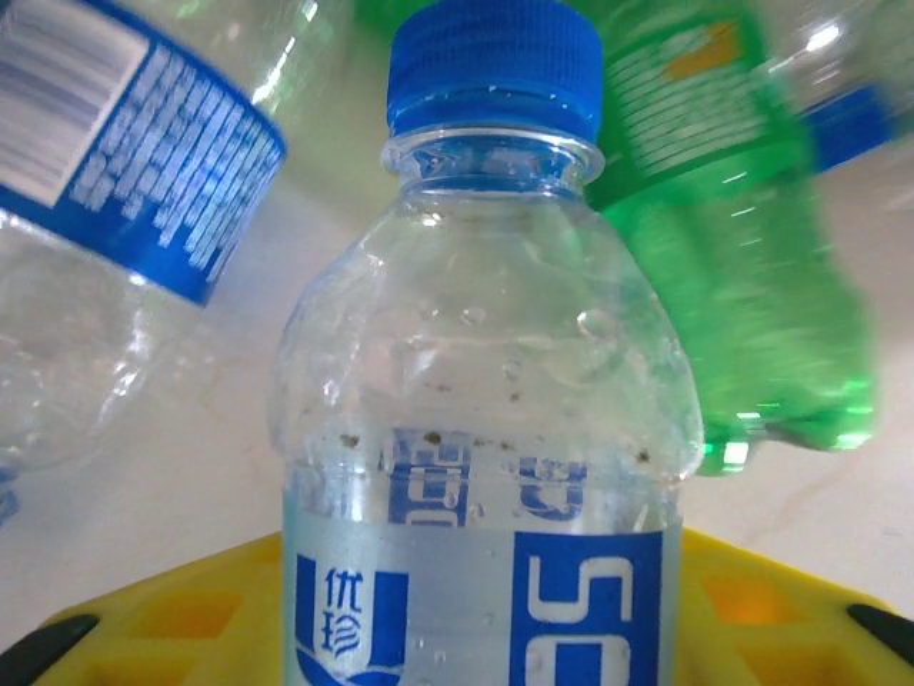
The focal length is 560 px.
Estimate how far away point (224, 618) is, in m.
0.071
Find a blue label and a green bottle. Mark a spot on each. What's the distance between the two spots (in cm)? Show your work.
Blue label: at (147, 160), depth ≈ 10.1 cm
Green bottle: at (706, 193), depth ≈ 12.0 cm
Offset in the image plane ≈ 11.0 cm
Depth offset = 12.0 - 10.1 = 1.9 cm
Total distance = √(offset in the image plane² + depth offset²) = √(11.0² + 1.9²) = 11.2 cm
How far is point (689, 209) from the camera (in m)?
0.122
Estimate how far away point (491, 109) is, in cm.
7.3
